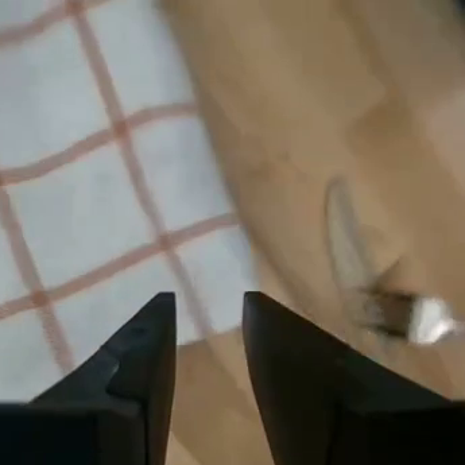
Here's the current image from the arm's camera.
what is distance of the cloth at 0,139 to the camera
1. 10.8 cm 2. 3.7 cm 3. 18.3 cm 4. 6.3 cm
3. 18.3 cm
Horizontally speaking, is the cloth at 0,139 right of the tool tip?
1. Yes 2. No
2. No
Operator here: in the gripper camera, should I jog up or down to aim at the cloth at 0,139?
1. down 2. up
2. up
